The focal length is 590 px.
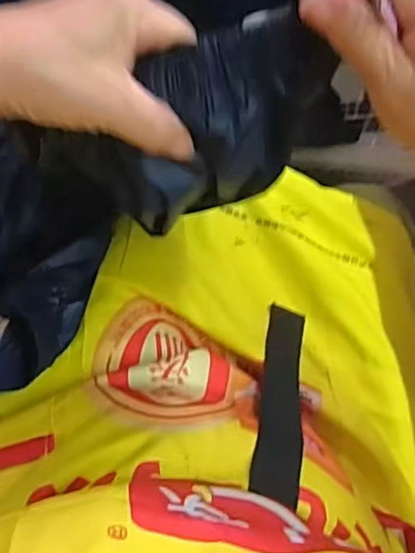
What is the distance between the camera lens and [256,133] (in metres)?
0.30

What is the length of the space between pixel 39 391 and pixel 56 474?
9.8 centimetres

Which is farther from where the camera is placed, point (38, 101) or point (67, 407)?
point (67, 407)

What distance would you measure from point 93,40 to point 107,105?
0.091ft

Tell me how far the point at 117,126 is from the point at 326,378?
30.1cm

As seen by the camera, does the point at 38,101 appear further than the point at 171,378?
No

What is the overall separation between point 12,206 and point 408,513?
1.363 ft

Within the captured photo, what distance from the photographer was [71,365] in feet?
1.50

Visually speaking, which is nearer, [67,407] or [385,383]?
[67,407]

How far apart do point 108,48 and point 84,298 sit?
0.835 ft

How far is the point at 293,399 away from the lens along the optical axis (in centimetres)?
44.7

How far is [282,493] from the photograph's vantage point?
365 millimetres

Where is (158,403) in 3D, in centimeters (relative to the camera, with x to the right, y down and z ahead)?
(-3.4, 8.6, 40.6)

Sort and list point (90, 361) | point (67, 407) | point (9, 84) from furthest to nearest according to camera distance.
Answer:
point (90, 361)
point (67, 407)
point (9, 84)

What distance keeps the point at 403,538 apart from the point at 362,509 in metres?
0.08

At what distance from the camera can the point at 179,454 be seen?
37.1 cm

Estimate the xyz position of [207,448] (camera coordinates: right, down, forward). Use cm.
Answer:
(0.0, 10.8, 37.7)

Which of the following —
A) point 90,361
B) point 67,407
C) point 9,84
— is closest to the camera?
point 9,84

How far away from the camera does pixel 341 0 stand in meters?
0.26

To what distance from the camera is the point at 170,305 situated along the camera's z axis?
49.0cm

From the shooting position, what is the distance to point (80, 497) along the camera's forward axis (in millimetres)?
285

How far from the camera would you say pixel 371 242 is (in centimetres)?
55.1

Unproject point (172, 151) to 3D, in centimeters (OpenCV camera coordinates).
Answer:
(-1.7, -6.1, 28.4)
